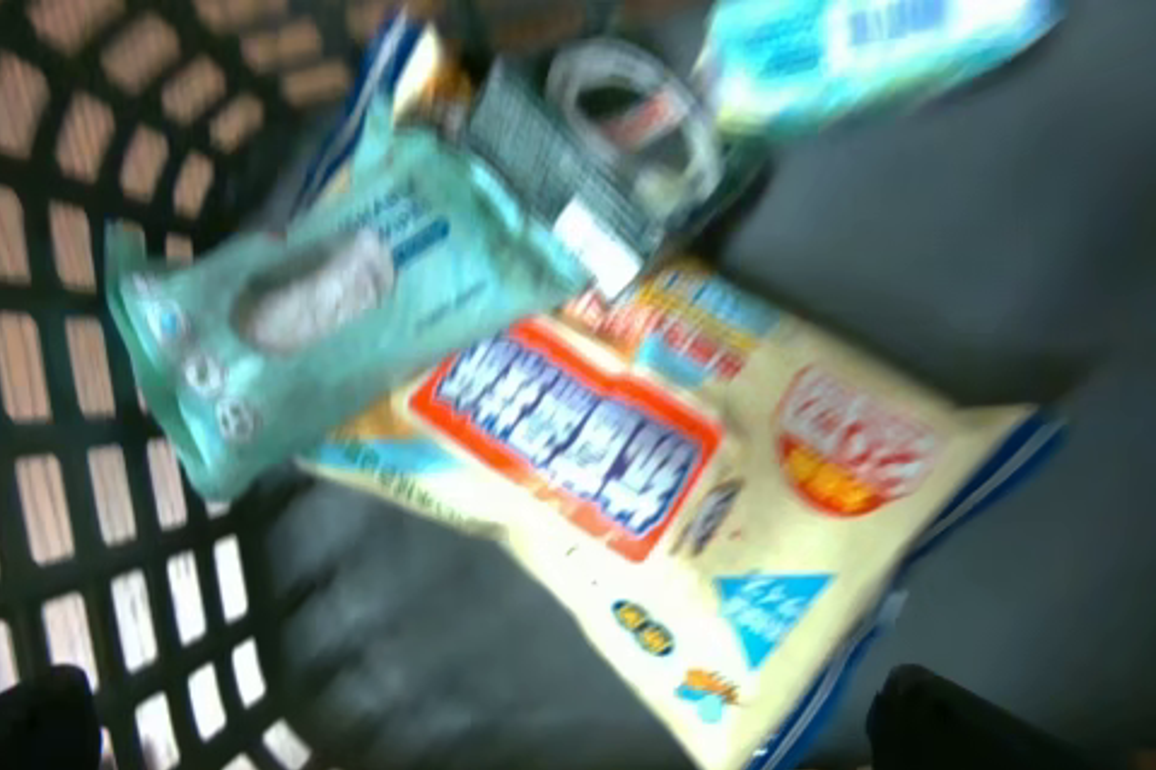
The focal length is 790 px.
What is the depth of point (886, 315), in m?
0.237
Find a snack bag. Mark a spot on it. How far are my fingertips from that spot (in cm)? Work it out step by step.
Where the fingertips would meet: pixel (467, 712), depth ≈ 9.5 cm
Snack bag: pixel (698, 459), depth ≈ 20.3 cm
Ahead = object depth - fingertip depth = 20.3 - 9.5 = 10.8 cm
Right of the fingertips ≈ 5.9 cm
Down from the fingertips ≈ -2.7 cm
Distance = √(ahead² + right² + down²) = √(10.8² + 5.9² + (-2.7)²) = 12.6 cm
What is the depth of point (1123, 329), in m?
0.225
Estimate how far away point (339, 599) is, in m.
0.275
